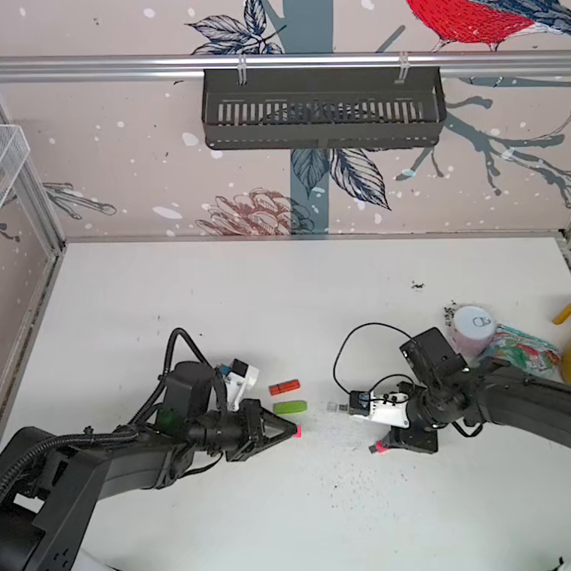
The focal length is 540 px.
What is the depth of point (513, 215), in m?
1.229
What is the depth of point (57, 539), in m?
0.445
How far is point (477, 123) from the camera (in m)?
1.066
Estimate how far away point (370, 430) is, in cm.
93.7
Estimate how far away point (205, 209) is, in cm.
122.8
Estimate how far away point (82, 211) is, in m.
1.224
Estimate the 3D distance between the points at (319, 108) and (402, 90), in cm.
17.9
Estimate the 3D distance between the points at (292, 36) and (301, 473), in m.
0.743
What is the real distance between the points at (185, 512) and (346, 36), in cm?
83.8
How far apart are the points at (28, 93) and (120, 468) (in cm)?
75.7
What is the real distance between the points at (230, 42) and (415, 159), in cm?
44.3
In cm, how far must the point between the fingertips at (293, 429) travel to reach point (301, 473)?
8.8
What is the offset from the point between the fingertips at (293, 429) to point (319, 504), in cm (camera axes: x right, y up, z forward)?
4.2, -12.0, 0.4
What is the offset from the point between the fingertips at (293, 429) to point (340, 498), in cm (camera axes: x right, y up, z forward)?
7.4, -11.1, 0.6
